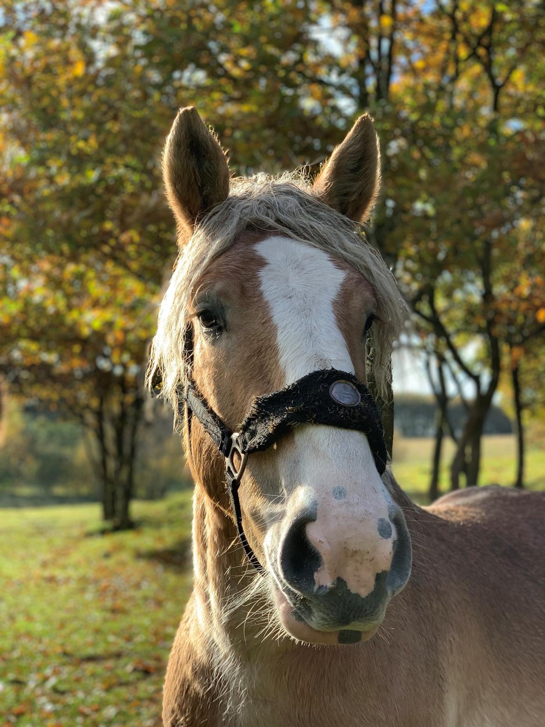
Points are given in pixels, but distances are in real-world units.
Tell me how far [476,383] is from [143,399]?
10.9 metres

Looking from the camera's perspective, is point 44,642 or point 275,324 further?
point 44,642

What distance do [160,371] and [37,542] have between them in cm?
2149

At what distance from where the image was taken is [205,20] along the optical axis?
8.13 meters

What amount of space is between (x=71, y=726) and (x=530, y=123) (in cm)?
1083

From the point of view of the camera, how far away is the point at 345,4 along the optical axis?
9453 millimetres

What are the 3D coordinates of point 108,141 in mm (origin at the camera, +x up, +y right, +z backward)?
(2823, -2089, -7816)

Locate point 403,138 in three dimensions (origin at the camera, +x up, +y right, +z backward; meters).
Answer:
(2.90, 1.69, -7.91)

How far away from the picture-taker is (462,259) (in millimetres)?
8812

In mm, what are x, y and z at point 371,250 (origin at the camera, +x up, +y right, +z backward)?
(431, 379, -2354)

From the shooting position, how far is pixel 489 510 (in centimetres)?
335

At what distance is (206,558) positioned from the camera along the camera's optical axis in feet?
7.93

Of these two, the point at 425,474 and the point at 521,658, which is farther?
the point at 425,474

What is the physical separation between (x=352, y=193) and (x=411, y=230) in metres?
5.56

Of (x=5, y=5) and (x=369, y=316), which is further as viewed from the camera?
(x=5, y=5)

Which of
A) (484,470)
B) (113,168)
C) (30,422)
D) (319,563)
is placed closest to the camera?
(319,563)

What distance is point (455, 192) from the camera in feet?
23.7

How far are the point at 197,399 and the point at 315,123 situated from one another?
6526mm

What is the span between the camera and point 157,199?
702 cm

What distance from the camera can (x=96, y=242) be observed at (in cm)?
864

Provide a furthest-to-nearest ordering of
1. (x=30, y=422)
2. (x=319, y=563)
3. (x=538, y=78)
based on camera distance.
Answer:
(x=30, y=422) → (x=538, y=78) → (x=319, y=563)

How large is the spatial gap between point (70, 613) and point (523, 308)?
10.0 m

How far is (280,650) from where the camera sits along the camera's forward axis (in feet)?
7.00
